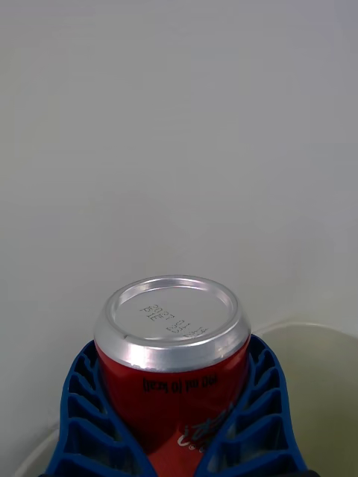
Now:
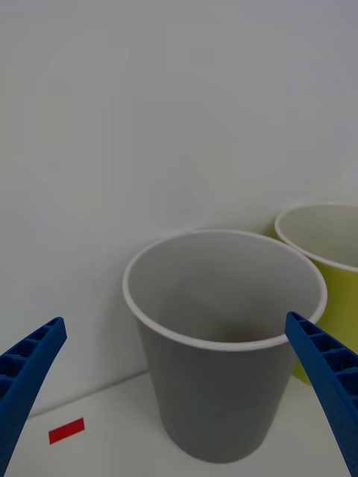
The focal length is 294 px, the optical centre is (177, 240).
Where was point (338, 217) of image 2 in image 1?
[311, 341]
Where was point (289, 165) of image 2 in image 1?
[254, 287]
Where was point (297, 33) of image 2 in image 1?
[269, 128]
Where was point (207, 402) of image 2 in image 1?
out of view
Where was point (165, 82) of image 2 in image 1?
[62, 202]
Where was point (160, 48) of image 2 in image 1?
[53, 149]
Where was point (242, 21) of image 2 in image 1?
[194, 109]
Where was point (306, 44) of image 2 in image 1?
[279, 141]
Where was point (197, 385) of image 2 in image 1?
out of view
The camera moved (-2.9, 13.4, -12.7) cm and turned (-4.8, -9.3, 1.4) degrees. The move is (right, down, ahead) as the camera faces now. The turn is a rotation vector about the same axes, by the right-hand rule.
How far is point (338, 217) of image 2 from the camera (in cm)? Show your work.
Same point in image 1: (311, 341)
Lens distortion: small
Corrected for the turn = (311, 341) rotated by (4.8, 9.3, -1.4) degrees = (372, 318)
Shift in y = 318 - 217 = 101 px
Pixels from centre = 318 - 240 = 78 px
Depth = (focal length * move down - pixels from centre * move ahead) / shift = (294 * 13.4 - 78 * (-12.7)) / 101 = (3939.6 - (-990.6)) / 101 = 4930.2 / 101 = 48.8 cm
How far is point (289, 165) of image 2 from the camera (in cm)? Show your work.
Same point in image 1: (254, 287)
Lens distortion: small
Corrected for the turn = (254, 287) rotated by (4.8, 9.3, -1.4) degrees = (308, 261)
Shift in y = 261 - 165 = 96 px
Pixels from centre = 261 - 240 = 21 px
Depth = (focal length * move down - pixels from centre * move ahead) / shift = (294 * 13.4 - 21 * (-12.7)) / 96 = (3939.6 - (-266.7)) / 96 = 4206.3 / 96 = 43.8 cm
